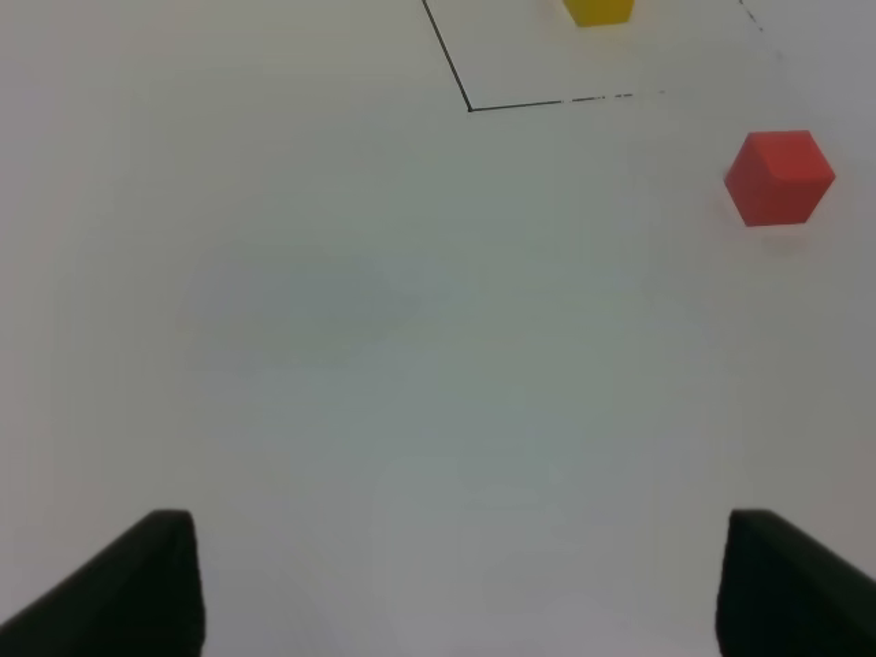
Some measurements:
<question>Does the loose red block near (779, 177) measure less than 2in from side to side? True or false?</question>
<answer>False.</answer>
